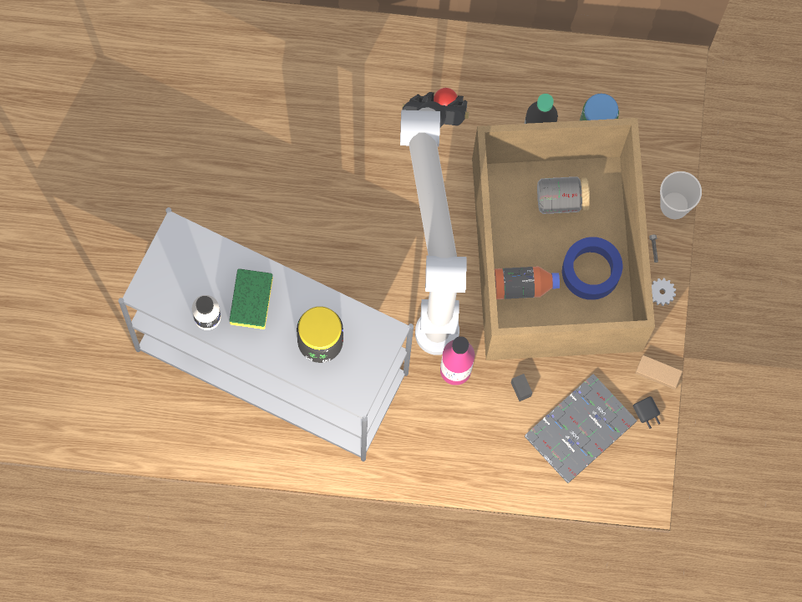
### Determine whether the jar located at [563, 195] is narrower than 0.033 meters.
No.

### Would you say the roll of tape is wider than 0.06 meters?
Yes.

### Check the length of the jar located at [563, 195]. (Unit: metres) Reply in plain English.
It's about 0.10 meters long.

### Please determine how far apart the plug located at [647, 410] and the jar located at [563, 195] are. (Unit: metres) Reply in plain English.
Around 0.44 meters.

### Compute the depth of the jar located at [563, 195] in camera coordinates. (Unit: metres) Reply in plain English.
It's roughly 5.28 meters from the lens.

